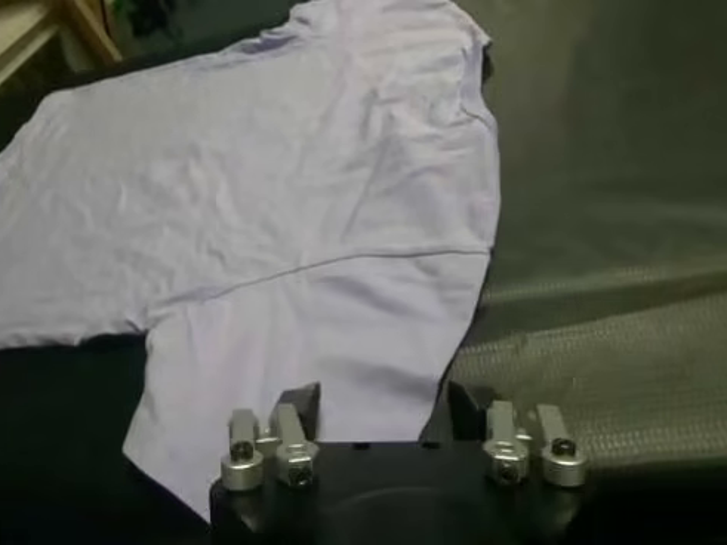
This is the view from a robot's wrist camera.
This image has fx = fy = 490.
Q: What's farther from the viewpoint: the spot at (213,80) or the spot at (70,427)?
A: The spot at (213,80).
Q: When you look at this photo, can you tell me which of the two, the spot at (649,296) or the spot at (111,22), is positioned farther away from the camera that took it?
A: The spot at (111,22).
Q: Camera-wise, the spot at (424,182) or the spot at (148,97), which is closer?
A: The spot at (424,182).
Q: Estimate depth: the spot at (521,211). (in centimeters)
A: 30.5 cm.
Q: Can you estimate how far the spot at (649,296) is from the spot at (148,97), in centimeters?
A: 55.6 cm.
